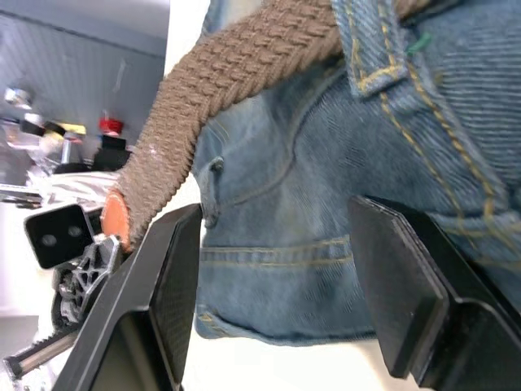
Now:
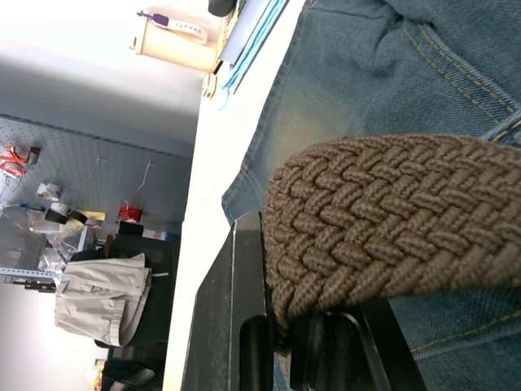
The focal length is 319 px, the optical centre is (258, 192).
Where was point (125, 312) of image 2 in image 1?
hidden
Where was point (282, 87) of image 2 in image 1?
out of view
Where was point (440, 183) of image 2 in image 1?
moved
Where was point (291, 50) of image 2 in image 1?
out of view
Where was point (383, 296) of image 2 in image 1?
on the gripper
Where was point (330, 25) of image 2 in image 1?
out of view
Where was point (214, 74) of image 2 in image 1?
out of view
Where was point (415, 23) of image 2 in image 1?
out of view
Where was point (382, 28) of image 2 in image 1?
out of view
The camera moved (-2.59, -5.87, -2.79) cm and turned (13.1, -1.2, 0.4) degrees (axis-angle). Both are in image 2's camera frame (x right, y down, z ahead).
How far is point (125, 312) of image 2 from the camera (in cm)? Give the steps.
In image 1: hidden, so can't triangulate
Depth by eye ≈ 118.7 cm
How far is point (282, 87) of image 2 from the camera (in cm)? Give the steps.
In image 1: out of view, so can't triangulate
Depth by eye ≈ 35.8 cm
